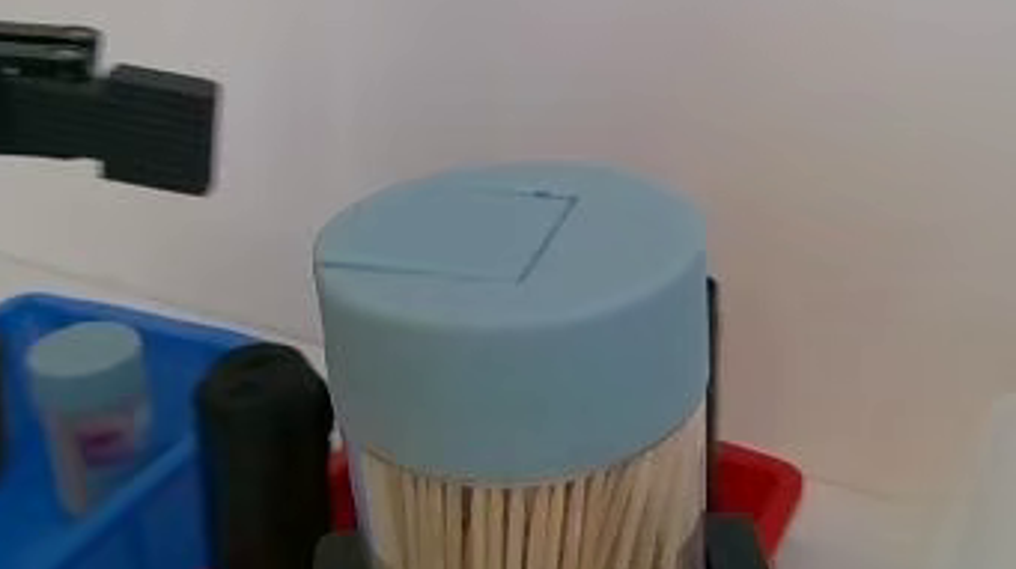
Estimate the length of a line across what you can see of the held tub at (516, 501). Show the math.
Real size ≈ 4.2 cm
Opposite edges: (355, 499), (706, 476)
Size in the image = √((706 − 355)² + (499 − 476)²) = 352 px
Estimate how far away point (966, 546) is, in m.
0.37
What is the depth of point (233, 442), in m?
0.34
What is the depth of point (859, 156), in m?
0.50
